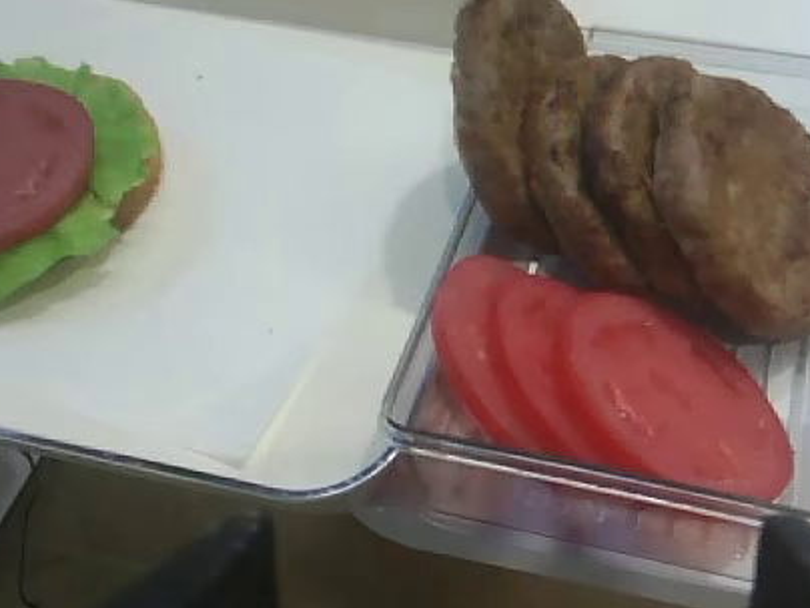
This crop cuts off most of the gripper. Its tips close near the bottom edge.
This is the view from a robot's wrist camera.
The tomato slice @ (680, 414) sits 27.5 centimetres from the camera.
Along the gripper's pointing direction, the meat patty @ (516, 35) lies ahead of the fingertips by 23.1 centimetres.
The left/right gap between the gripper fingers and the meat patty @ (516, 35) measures 0.1 centimetres right.
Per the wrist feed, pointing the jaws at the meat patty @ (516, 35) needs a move up.
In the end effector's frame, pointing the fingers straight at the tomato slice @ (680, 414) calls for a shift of 4.7 centimetres right and 4.1 centimetres down.
